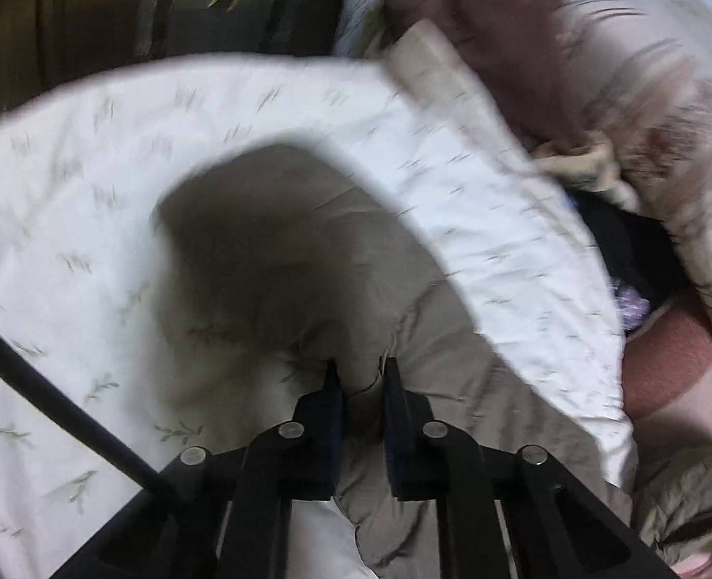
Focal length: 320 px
Measure how much further back point (261, 118) is relative to point (239, 349). Use mm. Roughly is fine. Answer in JSON. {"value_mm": 81}
What's the camera depth reading for point (151, 93), in mm? Roughly is fine. Answer in JSON. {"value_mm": 175}
Straight-line distance, point (239, 349) to point (151, 93), in mm? Roughly is fine. Answer in JSON. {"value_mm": 208}
Point (561, 185) vs point (275, 86), which is nearer the lens? Answer in JSON. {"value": "point (275, 86)"}
From the camera's point of view, is point (519, 60) more than 400 millimeters away? Answer in JSON. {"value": false}
From the camera, how far is point (363, 148), in mm? Roughly is fine. Answer in JSON. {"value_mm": 251}
